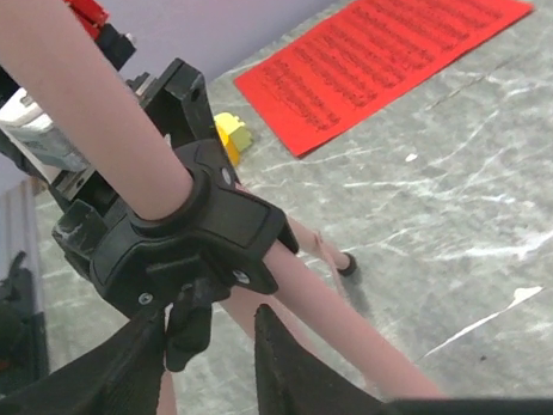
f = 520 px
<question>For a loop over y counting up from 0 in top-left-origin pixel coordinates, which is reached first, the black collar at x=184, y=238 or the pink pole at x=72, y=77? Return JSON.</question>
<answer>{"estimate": "the pink pole"}</answer>
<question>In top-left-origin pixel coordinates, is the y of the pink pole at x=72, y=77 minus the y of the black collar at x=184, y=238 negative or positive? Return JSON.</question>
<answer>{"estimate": "negative"}</answer>
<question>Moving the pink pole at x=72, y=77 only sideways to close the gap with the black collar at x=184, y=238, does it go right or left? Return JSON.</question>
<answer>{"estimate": "right"}</answer>
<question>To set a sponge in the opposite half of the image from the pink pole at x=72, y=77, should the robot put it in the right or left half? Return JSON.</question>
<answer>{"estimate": "right"}</answer>
